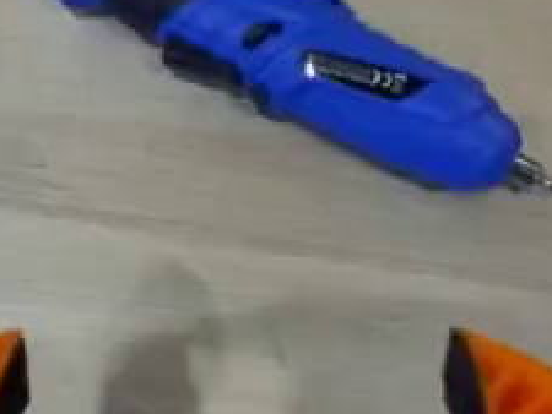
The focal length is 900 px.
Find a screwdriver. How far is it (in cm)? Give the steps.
Position in the image: (266, 37)
Edges: (290, 118), (341, 1)
Size in pixels = sqrt((341 - 290)^2 + (118 - 1)^2) = 128 px
Actual size ≈ 5.2 cm
Depth = focal length * actual size / size in pixels = 900 * 5.2 / 128 = 36.6 cm
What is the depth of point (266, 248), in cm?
39.7
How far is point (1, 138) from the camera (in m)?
0.394
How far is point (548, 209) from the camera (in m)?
0.401
